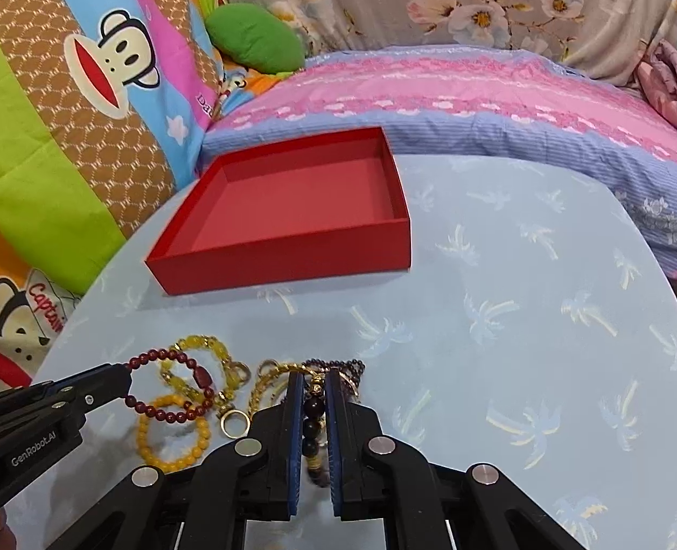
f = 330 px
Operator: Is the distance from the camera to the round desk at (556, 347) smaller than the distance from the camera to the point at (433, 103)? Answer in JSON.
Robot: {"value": true}
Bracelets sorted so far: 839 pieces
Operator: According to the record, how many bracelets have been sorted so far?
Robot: The record states that 839 pieces have been sorted so far.
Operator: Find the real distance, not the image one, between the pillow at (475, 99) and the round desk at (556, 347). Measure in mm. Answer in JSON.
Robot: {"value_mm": 505}
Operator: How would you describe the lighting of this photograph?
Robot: The scene is evenly and adequately lit, with only soft shadows on the table surface.
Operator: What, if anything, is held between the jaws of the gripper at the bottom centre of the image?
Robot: The central gripper appears to be holding a bracelet of dark beads between its jaws.
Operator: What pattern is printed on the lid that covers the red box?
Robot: The red box has no lid on it; it is open at the top, and its interior is visible.
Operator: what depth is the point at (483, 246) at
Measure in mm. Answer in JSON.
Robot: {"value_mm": 285}
